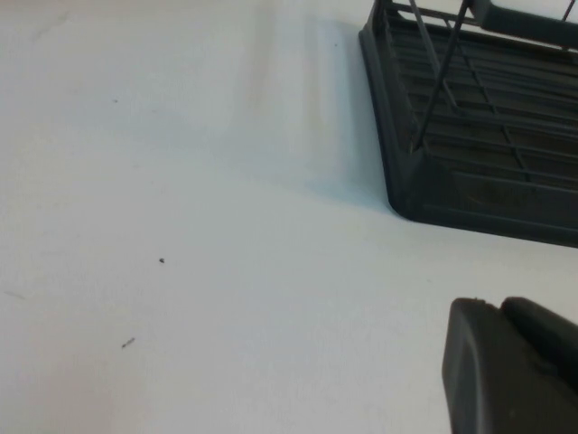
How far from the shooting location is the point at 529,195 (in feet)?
1.12

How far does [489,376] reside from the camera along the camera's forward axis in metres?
0.09

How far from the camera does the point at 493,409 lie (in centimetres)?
7.9

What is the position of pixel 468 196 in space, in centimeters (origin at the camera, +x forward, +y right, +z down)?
(34.2, 11.0, -1.6)

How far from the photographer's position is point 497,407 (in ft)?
0.26

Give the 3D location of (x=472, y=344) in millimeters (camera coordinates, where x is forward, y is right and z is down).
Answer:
(98, 32, 22)

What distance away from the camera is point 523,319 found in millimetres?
106

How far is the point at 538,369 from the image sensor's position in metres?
0.09

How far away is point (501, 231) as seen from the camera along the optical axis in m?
0.35

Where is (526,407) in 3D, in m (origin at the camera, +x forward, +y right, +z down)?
(0.078, 0.033, 0.026)

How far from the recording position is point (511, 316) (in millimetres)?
108

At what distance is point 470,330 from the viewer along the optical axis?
10.2cm

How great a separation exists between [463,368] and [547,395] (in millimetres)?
23
